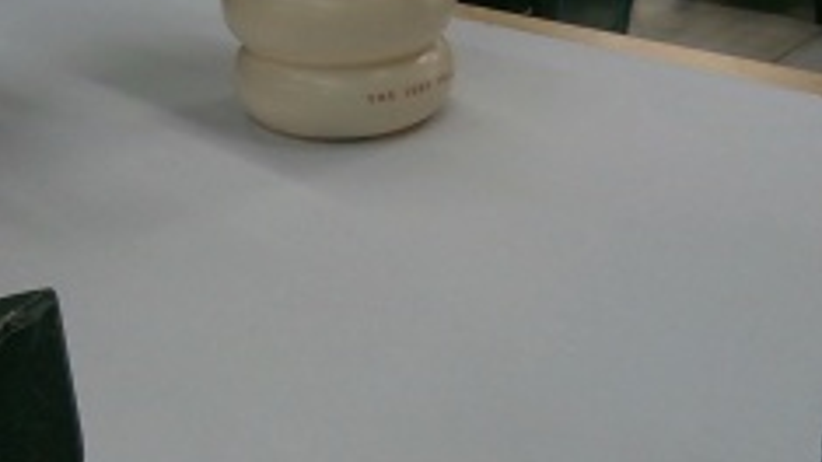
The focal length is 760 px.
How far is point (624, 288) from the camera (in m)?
0.242
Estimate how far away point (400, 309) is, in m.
0.235
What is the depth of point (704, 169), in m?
0.310
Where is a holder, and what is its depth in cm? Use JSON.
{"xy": [344, 22], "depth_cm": 30.3}
